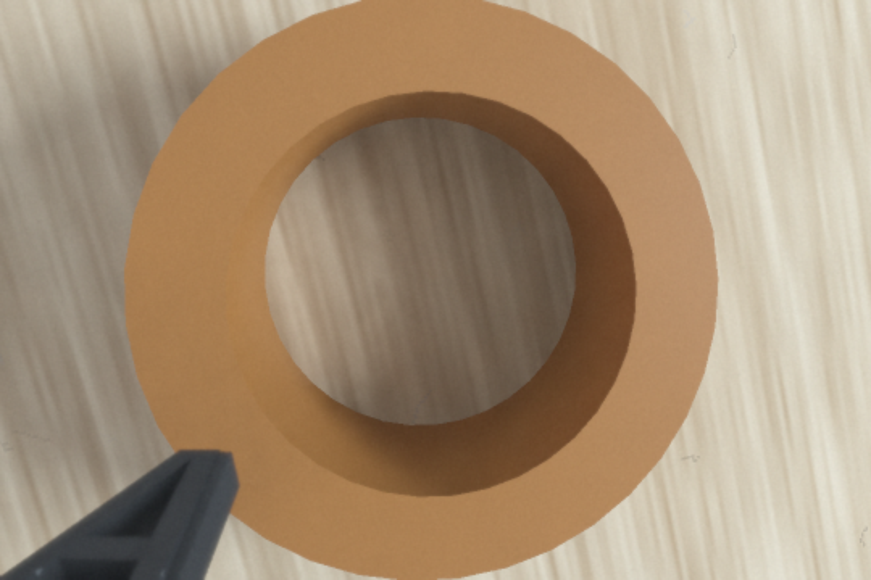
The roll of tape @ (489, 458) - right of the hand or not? nope
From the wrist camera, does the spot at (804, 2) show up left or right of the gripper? Right for the spot at (804, 2).
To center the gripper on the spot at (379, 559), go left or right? Left, judging by the image.
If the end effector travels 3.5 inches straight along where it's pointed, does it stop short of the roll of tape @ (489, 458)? nope
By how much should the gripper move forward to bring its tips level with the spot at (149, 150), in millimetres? That'd be 109 millimetres.
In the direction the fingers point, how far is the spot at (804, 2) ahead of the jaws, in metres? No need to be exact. 0.15 metres or so.
